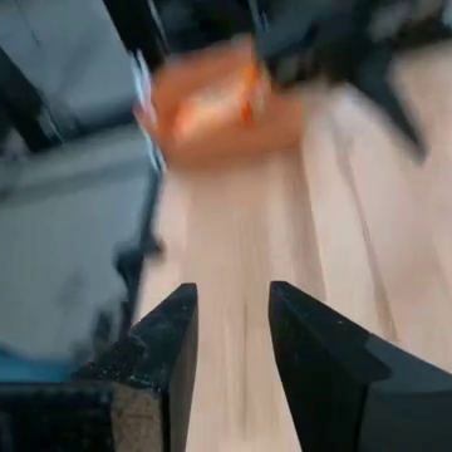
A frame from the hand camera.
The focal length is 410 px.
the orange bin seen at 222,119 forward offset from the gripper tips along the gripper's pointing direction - 407 millimetres.
